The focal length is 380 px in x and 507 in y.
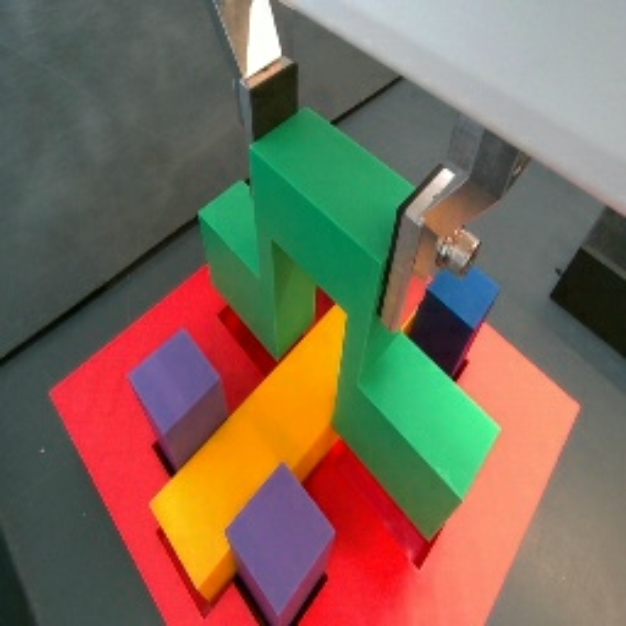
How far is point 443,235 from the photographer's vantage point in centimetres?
10.3

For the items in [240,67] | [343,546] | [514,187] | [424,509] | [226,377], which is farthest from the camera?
[514,187]

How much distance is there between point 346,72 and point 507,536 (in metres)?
0.409

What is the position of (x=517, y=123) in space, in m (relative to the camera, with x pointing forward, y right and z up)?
(0.063, 0.035, 0.024)

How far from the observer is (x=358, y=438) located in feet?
0.611

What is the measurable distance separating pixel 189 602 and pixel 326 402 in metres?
0.096

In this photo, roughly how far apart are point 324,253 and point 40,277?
0.890 ft

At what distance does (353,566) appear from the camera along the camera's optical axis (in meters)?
0.190

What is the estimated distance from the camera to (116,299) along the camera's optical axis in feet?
1.076

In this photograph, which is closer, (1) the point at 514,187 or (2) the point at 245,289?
(2) the point at 245,289

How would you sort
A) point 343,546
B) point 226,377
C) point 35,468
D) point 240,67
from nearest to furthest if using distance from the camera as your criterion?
point 240,67, point 343,546, point 226,377, point 35,468

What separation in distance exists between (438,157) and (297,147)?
350 mm

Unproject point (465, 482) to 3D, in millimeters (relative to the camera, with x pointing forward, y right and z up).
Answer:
(146, 61, -48)

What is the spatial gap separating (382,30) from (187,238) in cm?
31.9

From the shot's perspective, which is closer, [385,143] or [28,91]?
[28,91]

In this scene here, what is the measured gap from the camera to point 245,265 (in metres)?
0.195

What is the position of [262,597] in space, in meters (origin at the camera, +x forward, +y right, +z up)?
(0.146, -0.016, -0.081)

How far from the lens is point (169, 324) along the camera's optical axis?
251 millimetres

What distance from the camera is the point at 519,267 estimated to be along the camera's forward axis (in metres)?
0.367

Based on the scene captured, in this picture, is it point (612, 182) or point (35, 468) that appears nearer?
point (612, 182)

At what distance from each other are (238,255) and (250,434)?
0.068m

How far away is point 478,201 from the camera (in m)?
0.095

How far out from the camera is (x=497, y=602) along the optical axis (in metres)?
0.231
